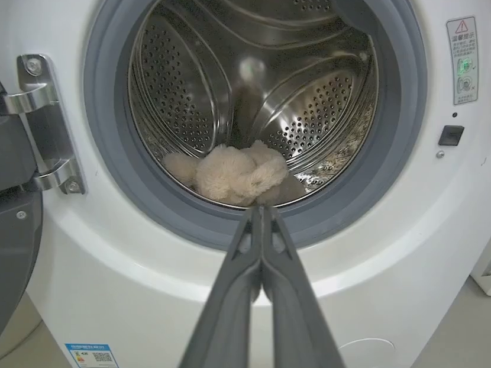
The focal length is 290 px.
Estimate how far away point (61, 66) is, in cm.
25.8
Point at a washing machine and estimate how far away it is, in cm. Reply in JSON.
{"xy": [63, 85], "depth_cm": 26.6}
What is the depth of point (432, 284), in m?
0.409
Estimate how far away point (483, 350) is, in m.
0.613
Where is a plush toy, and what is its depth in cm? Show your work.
Pixel: (239, 177)
Endpoints: (230, 147), (237, 205)
Apparent size = sqrt((237 - 230)^2 + (205 - 147)^2) = 58 px
True size: about 9.5 cm
Distance = focal length * true size / apparent size = 290 * 9.5 / 58 = 47.5 cm
